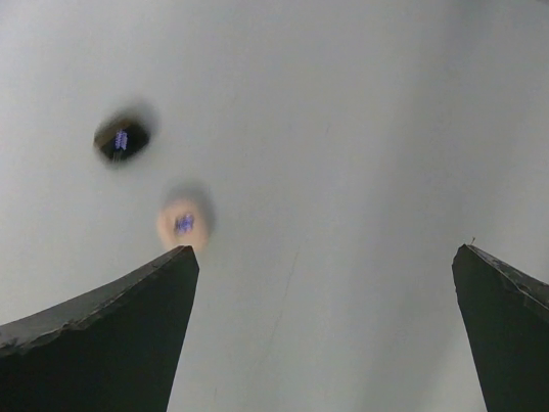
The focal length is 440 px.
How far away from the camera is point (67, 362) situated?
80 millimetres

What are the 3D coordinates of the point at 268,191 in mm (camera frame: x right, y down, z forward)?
(-5, -15, 452)

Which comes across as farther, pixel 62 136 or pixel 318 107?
pixel 62 136

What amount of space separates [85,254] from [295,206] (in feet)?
0.718

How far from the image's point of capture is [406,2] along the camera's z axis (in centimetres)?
46.3

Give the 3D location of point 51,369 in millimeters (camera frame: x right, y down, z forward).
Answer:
(-36, 27, 76)

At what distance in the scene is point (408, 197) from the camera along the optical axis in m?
0.430

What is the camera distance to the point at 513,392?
0.097 m

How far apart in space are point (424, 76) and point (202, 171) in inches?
9.94

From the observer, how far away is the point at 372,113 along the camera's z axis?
449mm

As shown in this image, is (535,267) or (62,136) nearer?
(535,267)

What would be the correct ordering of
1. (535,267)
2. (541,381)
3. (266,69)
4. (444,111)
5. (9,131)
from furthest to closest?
(9,131)
(266,69)
(444,111)
(535,267)
(541,381)

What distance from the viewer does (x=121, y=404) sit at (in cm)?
10.0

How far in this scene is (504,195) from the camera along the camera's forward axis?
415 mm

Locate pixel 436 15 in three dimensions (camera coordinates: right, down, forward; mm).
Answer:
(175, -206, 456)

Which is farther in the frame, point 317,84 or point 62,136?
point 62,136

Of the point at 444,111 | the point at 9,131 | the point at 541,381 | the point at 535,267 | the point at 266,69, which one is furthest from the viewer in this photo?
the point at 9,131

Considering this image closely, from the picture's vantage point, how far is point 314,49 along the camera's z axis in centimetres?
47.0

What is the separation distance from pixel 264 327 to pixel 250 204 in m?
0.122

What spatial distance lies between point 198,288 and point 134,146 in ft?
0.537

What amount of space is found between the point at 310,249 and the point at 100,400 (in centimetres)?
35.1

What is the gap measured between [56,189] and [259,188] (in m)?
0.213

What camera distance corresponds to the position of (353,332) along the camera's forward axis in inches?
16.39
